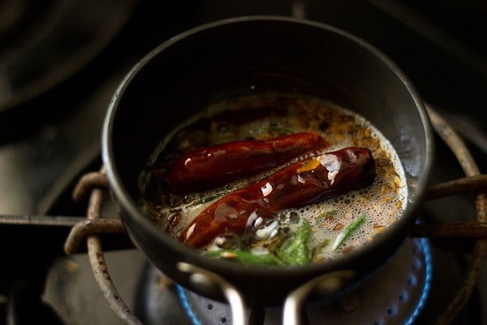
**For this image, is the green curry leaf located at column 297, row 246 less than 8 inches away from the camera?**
No.

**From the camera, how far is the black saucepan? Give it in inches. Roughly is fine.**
16 inches.

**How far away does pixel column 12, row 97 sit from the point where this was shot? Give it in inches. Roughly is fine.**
19 inches.

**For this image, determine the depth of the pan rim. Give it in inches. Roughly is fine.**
12 inches.

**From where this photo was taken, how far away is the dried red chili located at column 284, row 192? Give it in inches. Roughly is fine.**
14 inches.

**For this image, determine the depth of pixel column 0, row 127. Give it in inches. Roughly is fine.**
19 inches.

